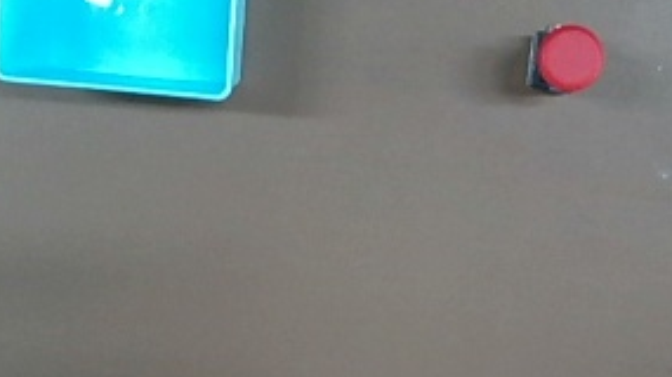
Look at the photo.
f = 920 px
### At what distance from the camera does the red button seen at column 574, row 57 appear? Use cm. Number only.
53.4

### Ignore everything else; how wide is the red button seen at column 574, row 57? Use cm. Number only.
3.9

